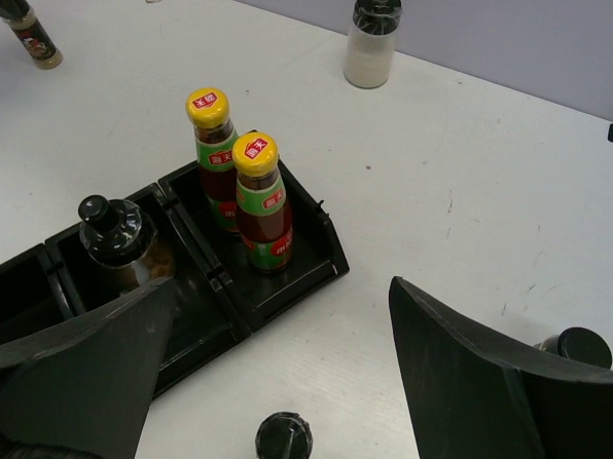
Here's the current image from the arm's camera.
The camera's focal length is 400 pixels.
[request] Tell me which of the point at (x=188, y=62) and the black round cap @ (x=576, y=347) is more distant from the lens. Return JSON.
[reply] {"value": "point at (x=188, y=62)"}
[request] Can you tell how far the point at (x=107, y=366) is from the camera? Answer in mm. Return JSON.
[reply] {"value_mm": 95}
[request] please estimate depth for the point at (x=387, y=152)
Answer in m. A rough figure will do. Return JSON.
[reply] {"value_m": 0.53}
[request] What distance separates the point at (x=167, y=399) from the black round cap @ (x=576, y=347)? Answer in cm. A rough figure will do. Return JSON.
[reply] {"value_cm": 37}
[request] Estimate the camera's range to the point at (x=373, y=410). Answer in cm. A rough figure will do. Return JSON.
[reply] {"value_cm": 39}
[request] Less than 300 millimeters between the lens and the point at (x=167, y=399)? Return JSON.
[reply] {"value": false}
